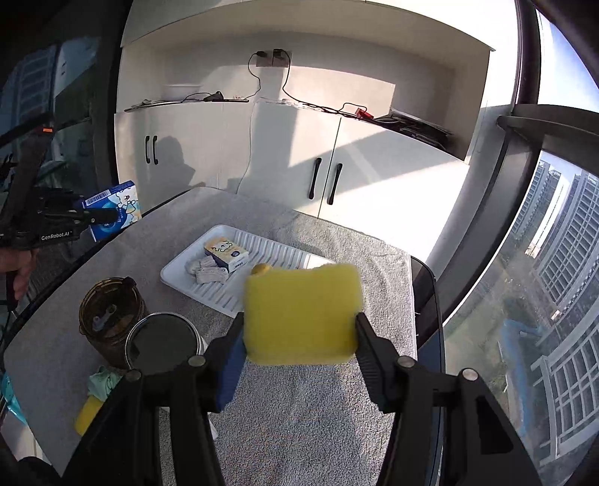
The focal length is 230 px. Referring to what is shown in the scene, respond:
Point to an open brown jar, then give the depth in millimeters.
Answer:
(109, 318), 177 millimeters

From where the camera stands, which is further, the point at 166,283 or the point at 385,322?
the point at 385,322

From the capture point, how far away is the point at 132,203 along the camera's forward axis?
0.224 metres

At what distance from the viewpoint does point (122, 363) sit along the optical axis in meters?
0.181

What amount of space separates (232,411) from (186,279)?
242 millimetres

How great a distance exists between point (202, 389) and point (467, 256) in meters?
0.712

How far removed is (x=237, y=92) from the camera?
35.27 inches

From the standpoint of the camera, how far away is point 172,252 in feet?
1.379

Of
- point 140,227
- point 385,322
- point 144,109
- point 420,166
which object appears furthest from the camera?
point 144,109

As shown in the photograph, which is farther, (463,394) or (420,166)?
(420,166)

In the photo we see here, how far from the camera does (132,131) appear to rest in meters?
0.737

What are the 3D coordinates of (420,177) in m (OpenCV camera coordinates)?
(0.332, -0.228, 0.543)

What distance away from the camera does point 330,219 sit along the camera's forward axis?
708 millimetres

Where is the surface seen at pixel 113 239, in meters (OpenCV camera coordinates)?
(-0.451, -0.050, 0.416)

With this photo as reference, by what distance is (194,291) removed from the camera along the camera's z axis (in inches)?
14.08

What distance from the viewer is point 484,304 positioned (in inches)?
22.85

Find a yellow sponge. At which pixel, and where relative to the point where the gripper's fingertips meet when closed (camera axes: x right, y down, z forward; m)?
(301, 312), offset (-0.001, -0.010, -0.015)

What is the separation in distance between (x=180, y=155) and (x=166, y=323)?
80.8 centimetres

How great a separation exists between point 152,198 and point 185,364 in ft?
3.712
